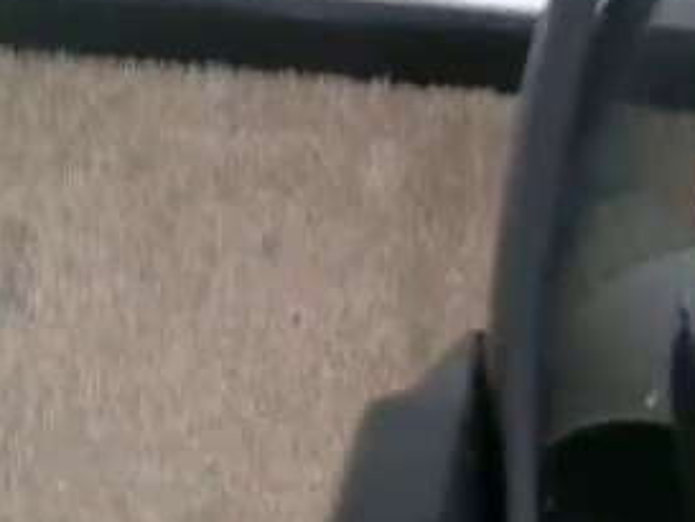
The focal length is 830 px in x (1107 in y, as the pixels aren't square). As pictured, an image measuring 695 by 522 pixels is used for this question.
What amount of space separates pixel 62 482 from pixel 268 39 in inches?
8.69

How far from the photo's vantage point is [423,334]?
0.482 metres

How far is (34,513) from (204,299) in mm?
118

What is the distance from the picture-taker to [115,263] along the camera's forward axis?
49.4 centimetres

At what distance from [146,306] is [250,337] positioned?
0.186ft

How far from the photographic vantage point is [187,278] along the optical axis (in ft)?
1.615

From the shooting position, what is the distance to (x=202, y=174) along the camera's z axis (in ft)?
1.693

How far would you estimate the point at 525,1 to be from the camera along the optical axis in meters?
0.501

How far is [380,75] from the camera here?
1.756ft

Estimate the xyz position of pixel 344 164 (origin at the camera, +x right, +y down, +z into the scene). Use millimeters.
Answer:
(1, -43, 521)

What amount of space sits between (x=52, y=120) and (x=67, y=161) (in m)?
0.022

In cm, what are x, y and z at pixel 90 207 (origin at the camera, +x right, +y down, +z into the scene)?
(-13.9, -2.0, 50.6)

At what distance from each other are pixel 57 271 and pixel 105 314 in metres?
0.032

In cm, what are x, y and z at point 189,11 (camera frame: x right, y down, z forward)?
(-8.6, -10.5, 51.6)

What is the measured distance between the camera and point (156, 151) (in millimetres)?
520

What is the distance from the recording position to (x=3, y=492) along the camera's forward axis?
44.8 cm

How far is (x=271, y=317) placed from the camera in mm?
485

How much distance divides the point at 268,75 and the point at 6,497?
0.759 ft
